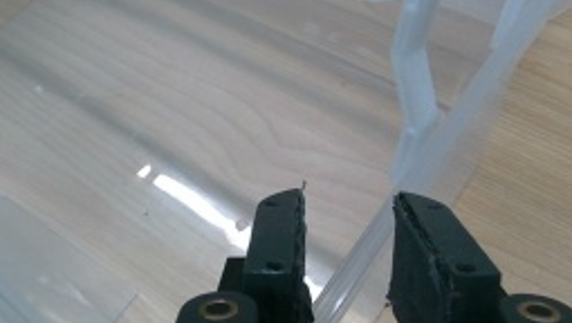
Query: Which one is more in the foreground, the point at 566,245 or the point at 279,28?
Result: The point at 566,245.
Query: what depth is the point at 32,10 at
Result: 34.0 cm.
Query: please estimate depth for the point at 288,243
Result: 8.3 cm.
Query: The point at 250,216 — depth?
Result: 22.6 cm.
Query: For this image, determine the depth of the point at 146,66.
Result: 29.2 cm.
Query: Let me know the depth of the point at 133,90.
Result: 28.2 cm.
